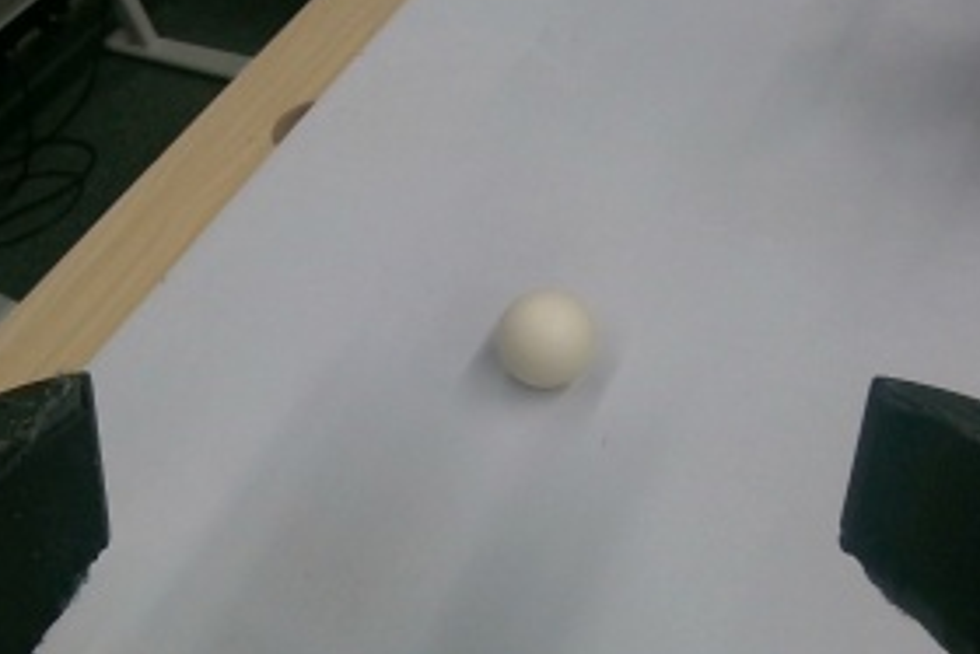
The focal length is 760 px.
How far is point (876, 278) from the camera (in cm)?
32.6
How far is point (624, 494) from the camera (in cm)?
29.5
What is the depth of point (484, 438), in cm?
32.0
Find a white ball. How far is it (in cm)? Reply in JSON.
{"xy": [547, 333], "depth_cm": 30.0}
